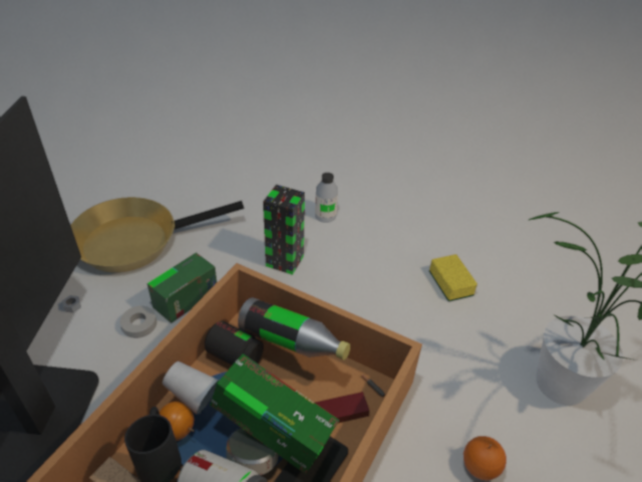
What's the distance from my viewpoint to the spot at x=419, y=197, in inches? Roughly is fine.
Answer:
60
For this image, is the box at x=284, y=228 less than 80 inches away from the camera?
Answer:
Yes.
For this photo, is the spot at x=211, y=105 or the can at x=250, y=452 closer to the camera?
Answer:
can at x=250, y=452
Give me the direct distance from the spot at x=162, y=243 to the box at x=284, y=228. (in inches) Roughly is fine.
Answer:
13
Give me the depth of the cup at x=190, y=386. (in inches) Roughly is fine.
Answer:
37
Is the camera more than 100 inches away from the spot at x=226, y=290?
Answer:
No.
